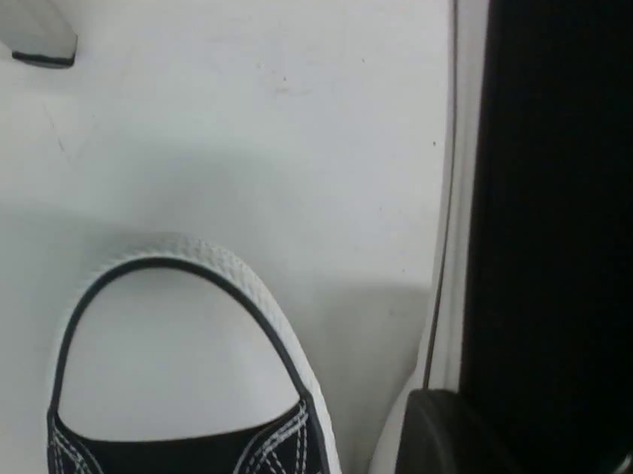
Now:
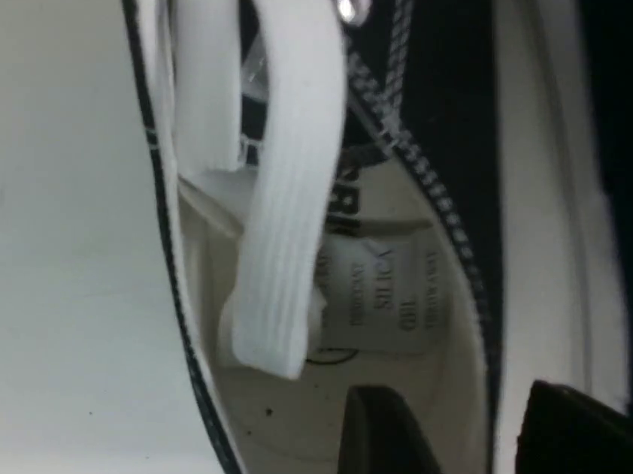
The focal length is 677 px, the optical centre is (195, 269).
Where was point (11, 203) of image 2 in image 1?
out of view
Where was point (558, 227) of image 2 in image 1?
out of view
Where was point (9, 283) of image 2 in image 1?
out of view
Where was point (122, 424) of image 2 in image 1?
out of view
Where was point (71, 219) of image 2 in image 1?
out of view
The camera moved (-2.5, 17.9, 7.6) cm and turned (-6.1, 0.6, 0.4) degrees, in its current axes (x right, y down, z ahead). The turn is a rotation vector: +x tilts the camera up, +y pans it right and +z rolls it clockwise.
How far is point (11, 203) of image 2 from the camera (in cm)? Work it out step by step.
Match in image 1: out of view, so can't triangulate
Depth by eye ≈ 19.0 cm
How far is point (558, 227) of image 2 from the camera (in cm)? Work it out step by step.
Match in image 1: out of view, so can't triangulate
Depth by eye ≈ 18.7 cm
